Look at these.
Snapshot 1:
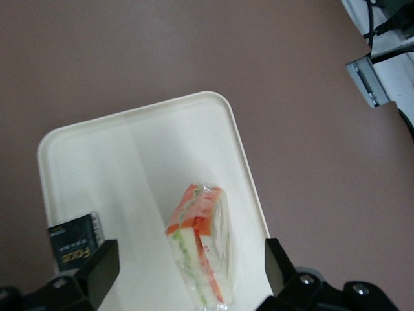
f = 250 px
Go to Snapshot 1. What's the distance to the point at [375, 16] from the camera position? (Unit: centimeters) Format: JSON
{"value_cm": 38.3}
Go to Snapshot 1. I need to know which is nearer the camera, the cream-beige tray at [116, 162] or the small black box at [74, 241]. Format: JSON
{"value": "small black box"}
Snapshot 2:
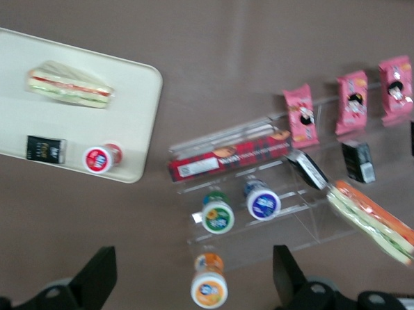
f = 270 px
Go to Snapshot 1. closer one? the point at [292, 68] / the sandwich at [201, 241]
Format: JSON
{"value": "sandwich at [201, 241]"}
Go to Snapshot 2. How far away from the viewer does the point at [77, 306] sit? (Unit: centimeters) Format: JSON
{"value_cm": 8.7}
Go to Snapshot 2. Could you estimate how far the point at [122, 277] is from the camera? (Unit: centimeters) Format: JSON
{"value_cm": 65.6}
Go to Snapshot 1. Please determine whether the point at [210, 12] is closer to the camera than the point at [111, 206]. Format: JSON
{"value": false}
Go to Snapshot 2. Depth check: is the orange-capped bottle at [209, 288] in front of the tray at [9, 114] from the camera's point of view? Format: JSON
{"value": true}
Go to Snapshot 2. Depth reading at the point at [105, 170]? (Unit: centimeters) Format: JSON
{"value_cm": 53.6}
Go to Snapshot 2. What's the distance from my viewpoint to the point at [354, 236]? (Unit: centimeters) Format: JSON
{"value_cm": 64.3}
